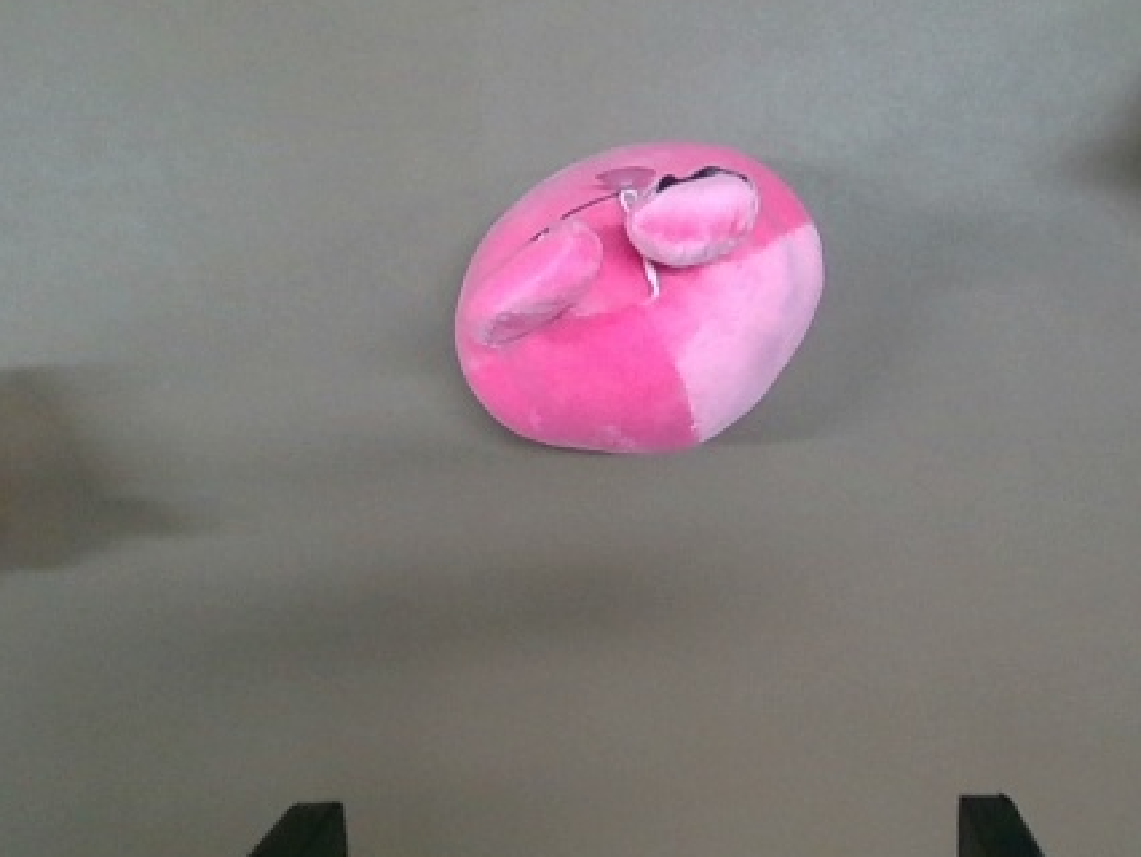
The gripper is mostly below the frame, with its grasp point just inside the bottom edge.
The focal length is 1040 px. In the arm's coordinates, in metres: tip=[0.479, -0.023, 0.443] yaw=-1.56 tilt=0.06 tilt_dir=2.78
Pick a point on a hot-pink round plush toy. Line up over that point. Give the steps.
Hot-pink round plush toy: at (638, 301)
Going straight down, the gripper lands at: (710, 438)
Error right in the image ≈ -0.027 m
Error up in the image ≈ 0.070 m
Image right, in the arm's axes = (cos(yaw), sin(yaw)) = (cos(-1.56), sin(-1.56)) = (0.011, -1.000)
Image up, in the arm's axes = (-sin(yaw), cos(yaw)) = (1.000, 0.011)
Move = error right × image right + error up × image up = -0.027 × (0.011, -1.000) + 0.070 × (1.000, 0.011) = (0.070, 0.028) m
Goal = tip + move = (0.479, -0.023) + (0.070, 0.028) = (0.549, 0.005) m
Distance to move = √(0.070² + 0.028²) = 0.075 m
Lined up before the move (within 0.02 m)? 0.075 ≥ 0.02, so no
